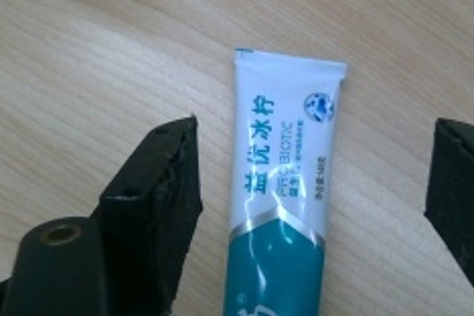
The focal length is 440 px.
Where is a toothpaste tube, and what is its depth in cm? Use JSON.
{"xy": [288, 86], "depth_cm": 17.5}
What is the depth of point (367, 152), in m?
0.183
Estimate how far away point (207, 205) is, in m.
0.176
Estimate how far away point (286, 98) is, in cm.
17.3
